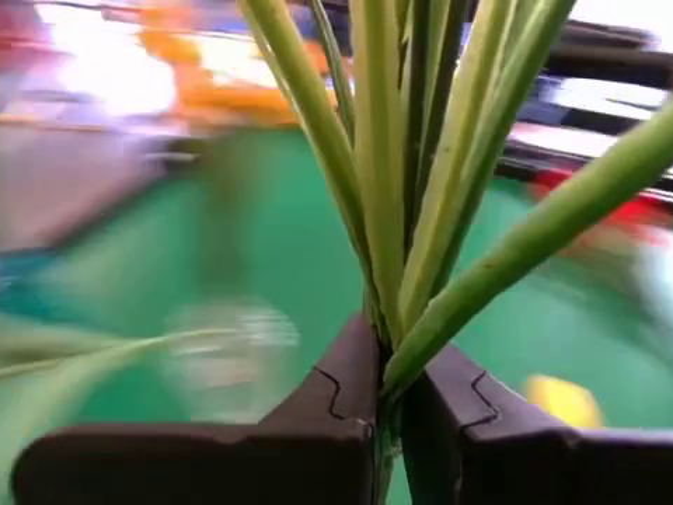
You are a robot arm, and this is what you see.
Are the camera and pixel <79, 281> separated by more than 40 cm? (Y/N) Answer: Y.
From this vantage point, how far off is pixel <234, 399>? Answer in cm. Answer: 37.4
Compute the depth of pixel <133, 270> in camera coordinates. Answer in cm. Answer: 50.0
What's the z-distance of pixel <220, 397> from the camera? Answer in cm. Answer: 37.5
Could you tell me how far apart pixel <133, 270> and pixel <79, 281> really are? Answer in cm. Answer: 5.7
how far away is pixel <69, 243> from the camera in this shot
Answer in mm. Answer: 535
